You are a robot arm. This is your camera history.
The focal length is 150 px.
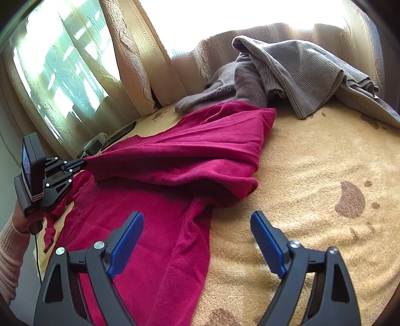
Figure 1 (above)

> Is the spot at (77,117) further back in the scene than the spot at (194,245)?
yes
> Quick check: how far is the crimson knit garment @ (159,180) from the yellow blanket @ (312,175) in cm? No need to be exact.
17 cm
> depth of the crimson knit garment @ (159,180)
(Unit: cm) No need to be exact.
18 cm
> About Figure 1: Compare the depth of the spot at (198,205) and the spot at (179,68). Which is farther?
the spot at (179,68)
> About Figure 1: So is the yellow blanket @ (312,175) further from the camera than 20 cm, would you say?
no
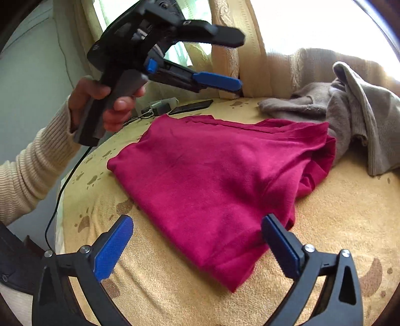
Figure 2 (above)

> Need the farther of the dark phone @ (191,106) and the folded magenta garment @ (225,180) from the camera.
the dark phone
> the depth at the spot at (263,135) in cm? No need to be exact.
24 cm
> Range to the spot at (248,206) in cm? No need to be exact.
15 cm
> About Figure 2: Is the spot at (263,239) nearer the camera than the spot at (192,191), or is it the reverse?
the spot at (263,239)
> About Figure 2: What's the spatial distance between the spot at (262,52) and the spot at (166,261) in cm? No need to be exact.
49 cm
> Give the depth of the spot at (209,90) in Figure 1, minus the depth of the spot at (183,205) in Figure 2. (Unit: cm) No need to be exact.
15 cm
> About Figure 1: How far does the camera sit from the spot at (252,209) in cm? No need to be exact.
13 cm
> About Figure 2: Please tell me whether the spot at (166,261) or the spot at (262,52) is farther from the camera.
the spot at (262,52)
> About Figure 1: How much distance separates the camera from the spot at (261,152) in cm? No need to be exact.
18 cm
